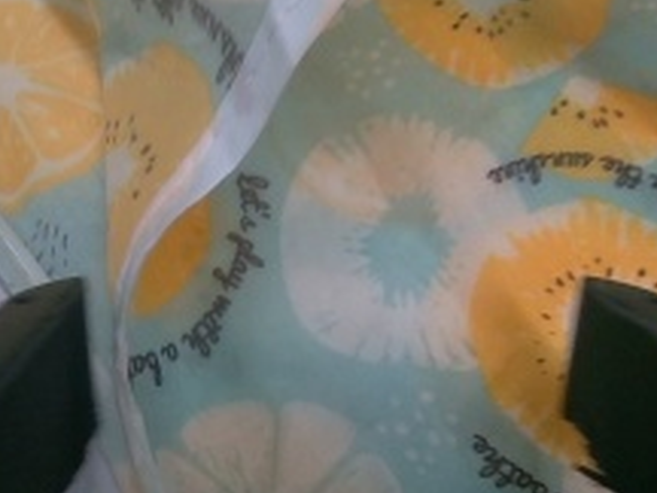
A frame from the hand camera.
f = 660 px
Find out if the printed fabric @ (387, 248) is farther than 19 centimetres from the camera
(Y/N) N
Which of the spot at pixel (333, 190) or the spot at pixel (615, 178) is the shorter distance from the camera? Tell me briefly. The spot at pixel (333, 190), I think.
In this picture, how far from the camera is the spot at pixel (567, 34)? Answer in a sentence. It's 13.7 centimetres away.
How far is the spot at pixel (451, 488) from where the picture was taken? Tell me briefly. Maybe 10.5 centimetres.
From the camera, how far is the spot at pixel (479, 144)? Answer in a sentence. I'd estimate 12.9 centimetres.
